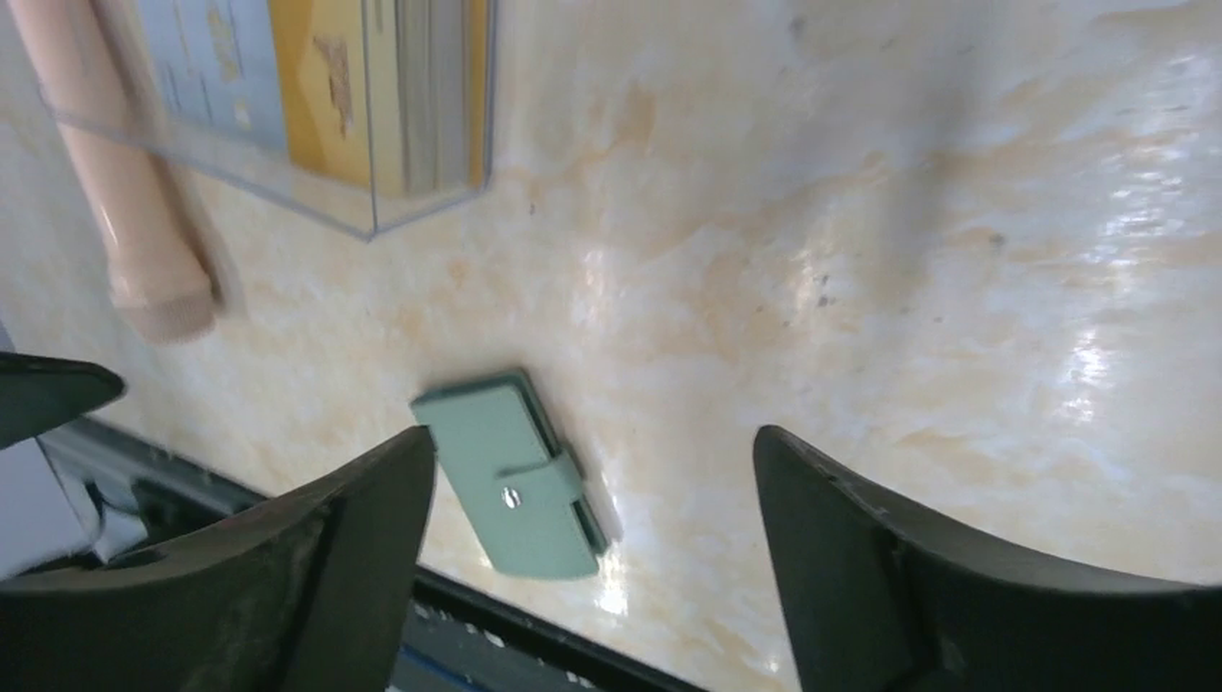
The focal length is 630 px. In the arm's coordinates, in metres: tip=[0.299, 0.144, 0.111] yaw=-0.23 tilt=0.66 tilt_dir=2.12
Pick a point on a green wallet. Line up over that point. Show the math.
Green wallet: pixel (502, 457)
Going straight down, the gripper lands at: (724, 312)
Gap right in the picture ≈ -0.099 m
Gap up in the picture ≈ -0.089 m
Picture right, in the arm's axes = (cos(yaw), sin(yaw)) = (cos(-0.23), sin(-0.23)) = (0.974, -0.228)
Picture up, in the arm's axes = (-sin(yaw), cos(yaw)) = (0.228, 0.974)
Move = gap right × picture right + gap up × picture up = -0.099 × (0.974, -0.228) + (-0.089) × (0.228, 0.974) = (-0.117, -0.064) m
New position = tip + move = (0.299, 0.144) + (-0.117, -0.064) = (0.182, 0.080) m
Distance to move = √((-0.117)² + (-0.064)²) = 0.133 m
Lined up before the move (within 0.02 m)? 0.133 ≥ 0.02, so no
